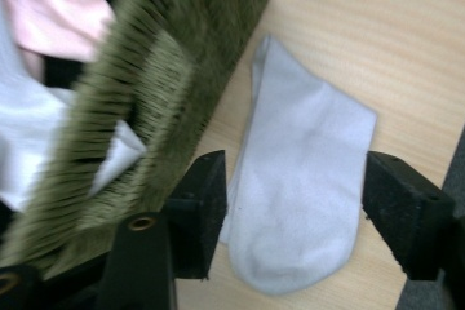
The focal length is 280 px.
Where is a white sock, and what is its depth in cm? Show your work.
Location: (295, 190)
Endpoints: (276, 294), (318, 79)
Span in the image = √((318 − 276)² + (294 − 79)²) = 219 px
Physical span ≈ 15.1 cm
Depth = focal length × physical span ÷ span in the image = 280 × 15.1 ÷ 219 = 19.3 cm
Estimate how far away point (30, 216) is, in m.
0.075
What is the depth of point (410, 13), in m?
0.199
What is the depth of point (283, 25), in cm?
19.9
